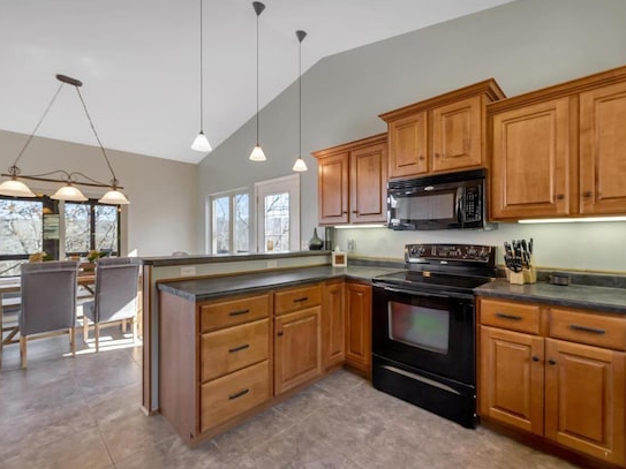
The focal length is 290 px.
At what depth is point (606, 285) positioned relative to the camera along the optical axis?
1981mm

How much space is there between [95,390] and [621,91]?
14.1 feet

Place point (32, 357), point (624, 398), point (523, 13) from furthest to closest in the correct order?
point (32, 357), point (523, 13), point (624, 398)

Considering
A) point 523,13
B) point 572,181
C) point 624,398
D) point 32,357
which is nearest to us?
point 624,398

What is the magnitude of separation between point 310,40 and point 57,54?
2868mm

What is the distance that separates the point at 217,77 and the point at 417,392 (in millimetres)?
4414

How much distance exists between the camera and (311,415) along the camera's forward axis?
2.08m

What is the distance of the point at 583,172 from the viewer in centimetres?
183

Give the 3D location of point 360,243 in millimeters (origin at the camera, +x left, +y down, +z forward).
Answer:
(-561, 111, 3423)

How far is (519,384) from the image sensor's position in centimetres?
178

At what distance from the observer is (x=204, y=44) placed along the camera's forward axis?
3.44 metres

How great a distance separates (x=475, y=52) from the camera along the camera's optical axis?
2.64 metres

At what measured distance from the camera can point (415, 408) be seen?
2.17 m

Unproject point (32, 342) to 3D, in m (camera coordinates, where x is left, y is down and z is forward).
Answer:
(3.44, 1.33, 3.47)

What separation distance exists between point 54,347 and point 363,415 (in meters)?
3.61

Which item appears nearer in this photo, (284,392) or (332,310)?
(284,392)

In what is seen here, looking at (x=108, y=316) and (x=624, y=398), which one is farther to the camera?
(x=108, y=316)

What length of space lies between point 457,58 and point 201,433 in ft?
12.1

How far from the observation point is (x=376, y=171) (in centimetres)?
288

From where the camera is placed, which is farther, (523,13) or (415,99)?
(415,99)

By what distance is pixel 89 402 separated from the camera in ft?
7.24

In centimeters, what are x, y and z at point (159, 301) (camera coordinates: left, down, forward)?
(111, 48, 205)

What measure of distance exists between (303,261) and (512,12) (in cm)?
289
